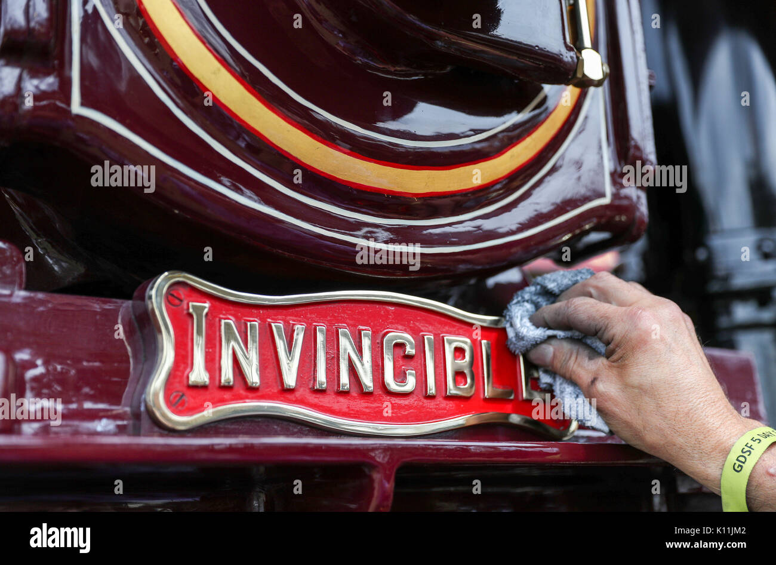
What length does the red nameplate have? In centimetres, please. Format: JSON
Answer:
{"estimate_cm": 32.8}
